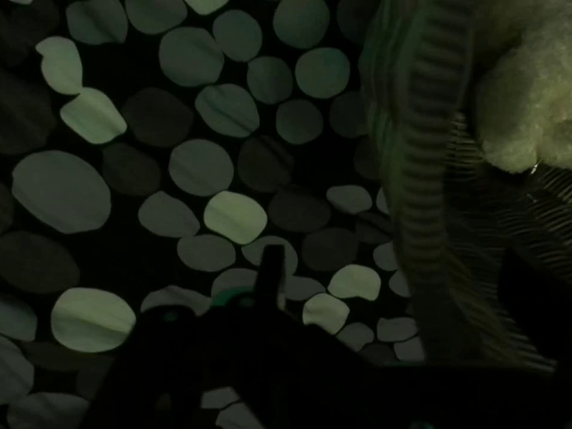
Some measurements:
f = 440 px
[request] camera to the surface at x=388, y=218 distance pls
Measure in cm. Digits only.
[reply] 40.5
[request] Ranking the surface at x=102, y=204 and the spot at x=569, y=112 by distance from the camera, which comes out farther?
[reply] surface at x=102, y=204
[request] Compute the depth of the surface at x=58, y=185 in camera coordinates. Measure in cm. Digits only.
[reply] 40.3
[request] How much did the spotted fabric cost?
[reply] Can't tell, nothing in the photo shows what the fabric cost.
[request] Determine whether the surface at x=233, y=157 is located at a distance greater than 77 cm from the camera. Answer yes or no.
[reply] no
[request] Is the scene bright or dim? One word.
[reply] Dim
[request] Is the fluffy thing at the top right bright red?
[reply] No, it's a pale cream colour.
